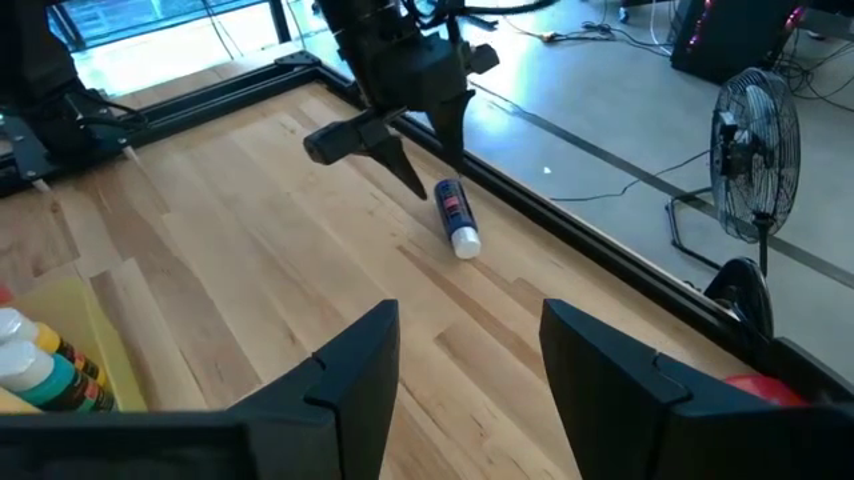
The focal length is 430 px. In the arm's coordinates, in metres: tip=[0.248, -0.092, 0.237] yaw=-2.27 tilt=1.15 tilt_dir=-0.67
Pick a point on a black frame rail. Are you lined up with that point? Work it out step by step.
Black frame rail: pixel (775, 355)
Spot straight below the gripper: below the image
Gap right in the image: about 0.236 m
Gap up in the image: about 0.106 m
Image right, in the arm's axes = (cos(yaw), sin(yaw)) = (cos(-2.27), sin(-2.27)) = (-0.644, -0.765)
Image up, in the arm's axes = (-sin(yaw), cos(yaw)) = (0.765, -0.644)
Move = gap right * image right + gap up * image up = 0.236 * (-0.644, -0.765) + 0.106 * (0.765, -0.644) = (-0.071, -0.249) m
Target = tip + move = (0.248, -0.092) + (-0.071, -0.249) = (0.177, -0.341) m
Distance to move = sqrt((-0.071)^2 + (-0.249)^2) = 0.259 m
Lined up (within 0.02 m)? 0.259 >= 0.02, so no
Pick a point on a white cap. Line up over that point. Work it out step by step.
White cap: pixel (24, 362)
Spot straight below the gripper: below the image
Gap right in the image: about -0.283 m
Gap up in the image: about 0.073 m
Image right, in the arm's axes = (cos(yaw), sin(yaw)) = (cos(-2.27), sin(-2.27)) = (-0.644, -0.765)
Image up, in the arm's axes = (-sin(yaw), cos(yaw)) = (0.765, -0.644)
Move = gap right * image right + gap up * image up = -0.283 * (-0.644, -0.765) + 0.073 * (0.765, -0.644) = (0.238, 0.169) m
Target = tip + move = (0.248, -0.092) + (0.238, 0.169) = (0.486, 0.077) m
Distance to move = sqrt(0.238^2 + 0.169^2) = 0.292 m
Lined up to begin with (within 0.02 m)? 0.292 >= 0.02, so no
